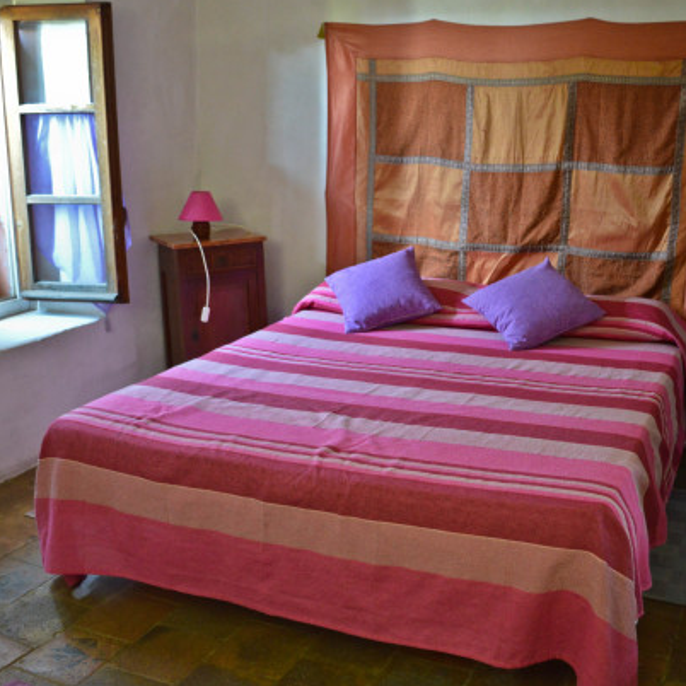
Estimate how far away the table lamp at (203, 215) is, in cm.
453.9
